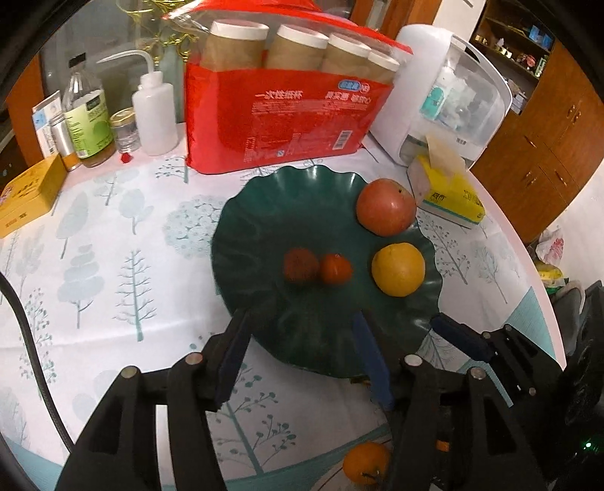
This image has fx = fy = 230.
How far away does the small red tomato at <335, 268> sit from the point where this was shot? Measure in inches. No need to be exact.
About 8 inches.
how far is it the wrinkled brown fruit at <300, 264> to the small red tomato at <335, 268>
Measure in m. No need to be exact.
~0.03 meters
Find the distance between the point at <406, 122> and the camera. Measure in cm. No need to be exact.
31 centimeters from the camera.
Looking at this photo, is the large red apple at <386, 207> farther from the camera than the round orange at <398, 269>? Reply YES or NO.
YES
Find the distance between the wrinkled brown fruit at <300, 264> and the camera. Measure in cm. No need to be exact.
I'd say 19 centimeters.
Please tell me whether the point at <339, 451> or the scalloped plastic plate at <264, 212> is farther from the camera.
The scalloped plastic plate at <264, 212> is farther.
